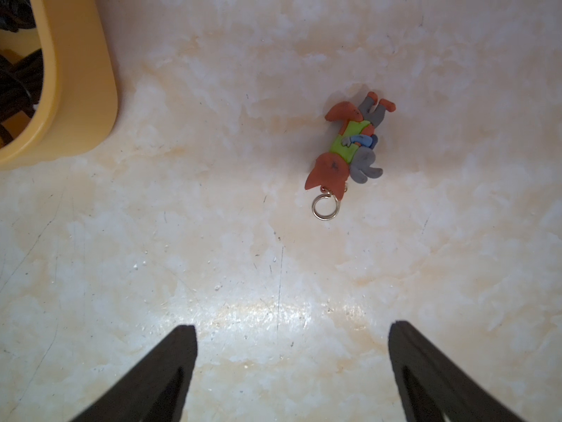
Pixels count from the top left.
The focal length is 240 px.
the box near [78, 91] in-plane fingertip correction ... Left by 5 in / up by 3 in
